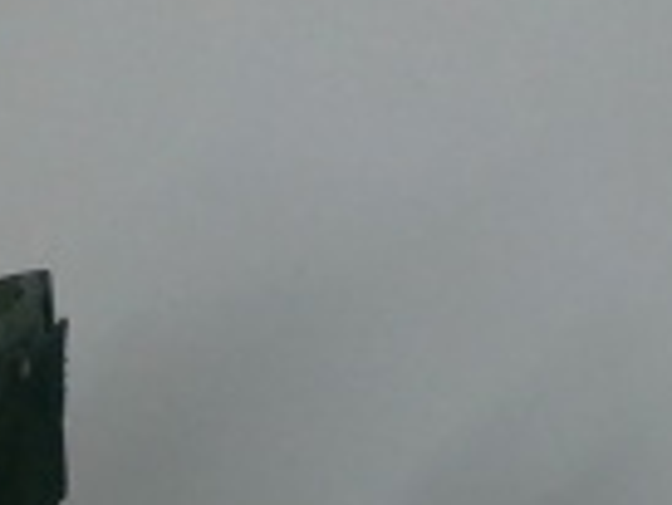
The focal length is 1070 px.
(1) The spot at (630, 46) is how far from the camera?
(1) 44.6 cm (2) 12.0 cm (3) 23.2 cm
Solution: 3
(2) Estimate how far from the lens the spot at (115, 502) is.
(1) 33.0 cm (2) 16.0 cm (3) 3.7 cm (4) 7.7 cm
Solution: 2
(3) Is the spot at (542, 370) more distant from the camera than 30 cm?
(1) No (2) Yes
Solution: 1
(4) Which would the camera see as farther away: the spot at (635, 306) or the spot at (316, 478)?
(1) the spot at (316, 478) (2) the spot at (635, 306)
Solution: 2
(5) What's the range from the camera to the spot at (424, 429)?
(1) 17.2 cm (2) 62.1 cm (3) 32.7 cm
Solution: 1
